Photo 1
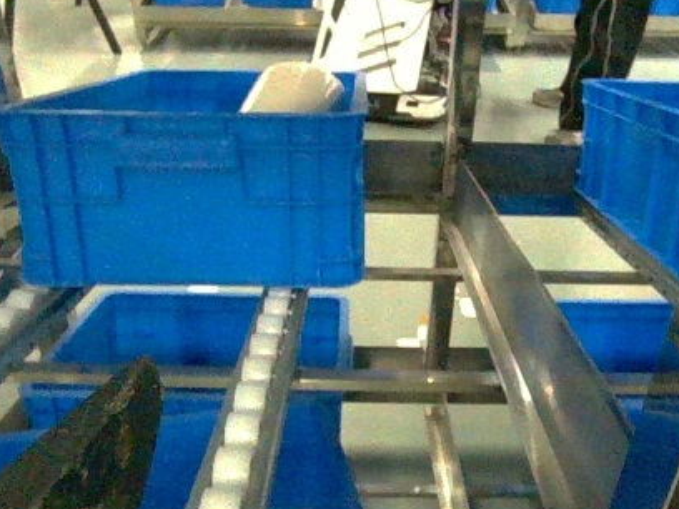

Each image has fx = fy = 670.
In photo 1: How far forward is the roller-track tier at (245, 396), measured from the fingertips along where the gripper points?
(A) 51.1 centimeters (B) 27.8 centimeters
B
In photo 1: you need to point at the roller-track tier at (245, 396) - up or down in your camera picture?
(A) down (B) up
A
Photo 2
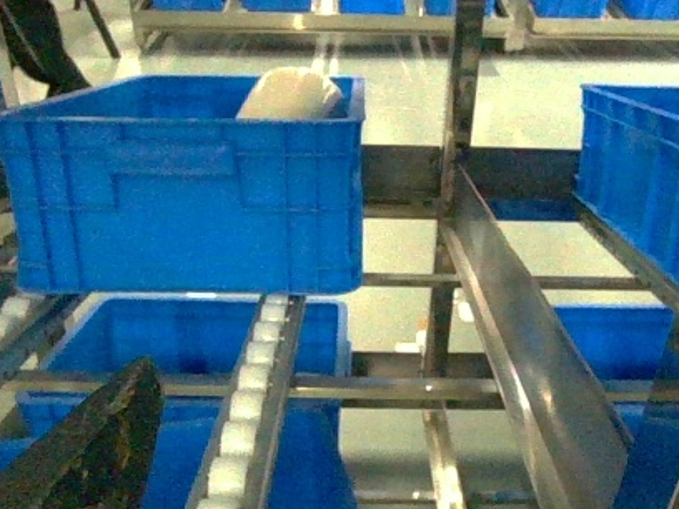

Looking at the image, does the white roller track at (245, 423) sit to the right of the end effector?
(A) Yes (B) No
B
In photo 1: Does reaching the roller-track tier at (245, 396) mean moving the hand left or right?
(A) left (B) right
A
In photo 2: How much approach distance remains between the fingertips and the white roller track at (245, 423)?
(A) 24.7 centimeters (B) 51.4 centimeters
A
